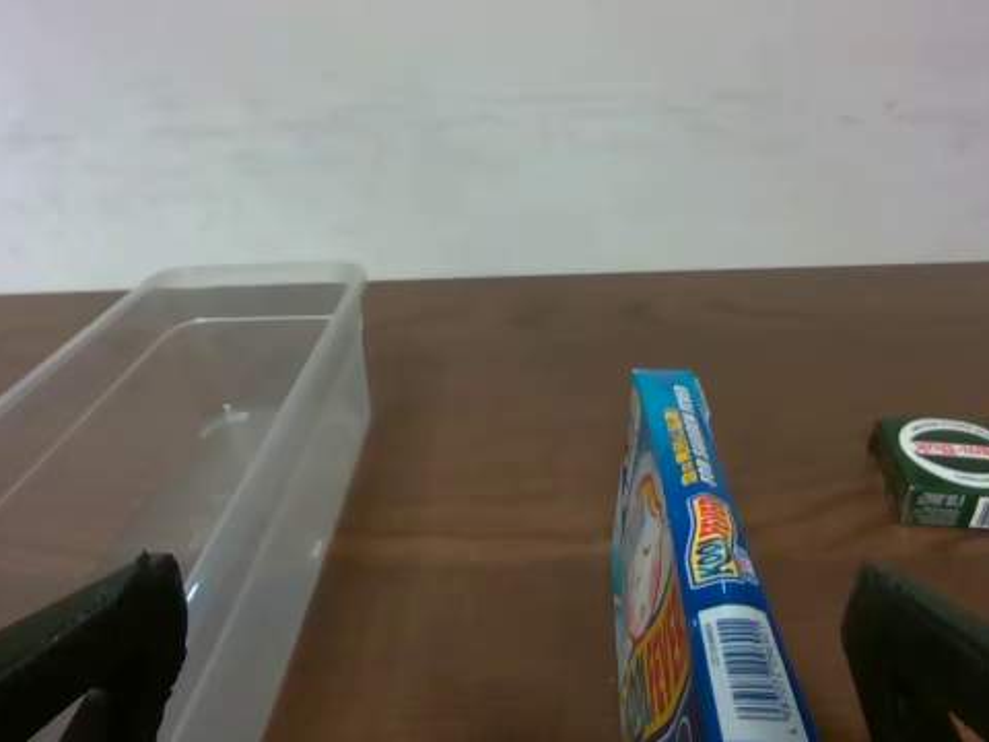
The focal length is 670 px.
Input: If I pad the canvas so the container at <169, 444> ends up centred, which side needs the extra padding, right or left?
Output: left
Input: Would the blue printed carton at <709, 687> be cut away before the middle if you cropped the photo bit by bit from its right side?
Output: yes
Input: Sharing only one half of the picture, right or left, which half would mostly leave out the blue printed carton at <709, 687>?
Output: left
